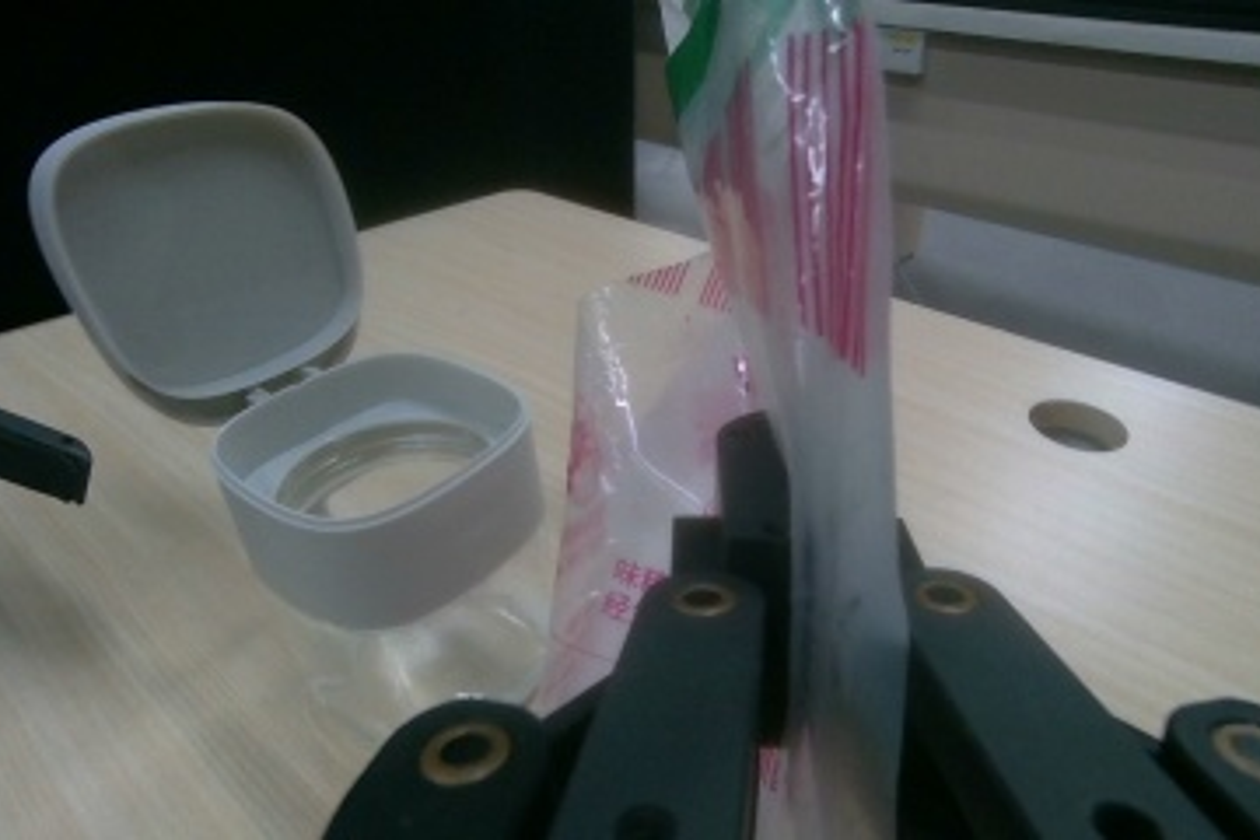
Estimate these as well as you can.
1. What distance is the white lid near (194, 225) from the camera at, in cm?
Approx. 19.9 cm.
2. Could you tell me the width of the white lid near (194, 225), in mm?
Approx. 76 mm.
